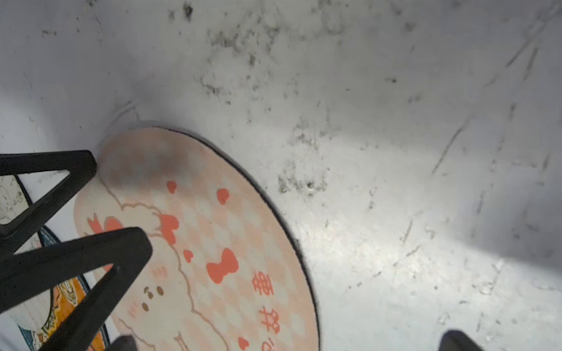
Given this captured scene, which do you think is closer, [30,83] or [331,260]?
[331,260]

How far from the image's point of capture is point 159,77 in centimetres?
17.3

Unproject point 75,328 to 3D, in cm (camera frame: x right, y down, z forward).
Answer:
(-7.5, 5.2, 13.1)

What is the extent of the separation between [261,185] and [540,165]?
10.3 cm

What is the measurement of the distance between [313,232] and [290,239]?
13 millimetres

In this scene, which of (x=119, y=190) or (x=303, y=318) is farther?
(x=119, y=190)

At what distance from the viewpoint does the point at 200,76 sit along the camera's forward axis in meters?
0.159

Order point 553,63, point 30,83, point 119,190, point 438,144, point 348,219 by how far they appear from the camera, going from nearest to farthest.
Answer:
point 553,63, point 438,144, point 348,219, point 119,190, point 30,83

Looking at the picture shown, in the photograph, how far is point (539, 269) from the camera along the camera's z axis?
0.359 feet

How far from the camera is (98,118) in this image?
0.209 metres

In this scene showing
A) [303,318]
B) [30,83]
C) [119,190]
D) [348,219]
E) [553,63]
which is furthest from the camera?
[30,83]

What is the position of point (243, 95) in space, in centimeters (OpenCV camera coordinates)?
(-1.6, -3.3, 15.0)

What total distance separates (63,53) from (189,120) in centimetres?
10.6

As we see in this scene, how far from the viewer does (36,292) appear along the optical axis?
12.2 centimetres

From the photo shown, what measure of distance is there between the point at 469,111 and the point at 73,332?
0.154m

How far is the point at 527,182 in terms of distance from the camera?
0.342ft

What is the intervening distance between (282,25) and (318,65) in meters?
0.021

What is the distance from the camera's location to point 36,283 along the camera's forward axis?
121mm

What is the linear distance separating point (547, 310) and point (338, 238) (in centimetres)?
7.2

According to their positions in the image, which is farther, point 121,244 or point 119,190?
point 119,190

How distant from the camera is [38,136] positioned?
25.4 cm

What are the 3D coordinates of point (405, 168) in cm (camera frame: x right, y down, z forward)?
(4.4, -0.3, 12.2)

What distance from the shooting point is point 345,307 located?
0.153 metres
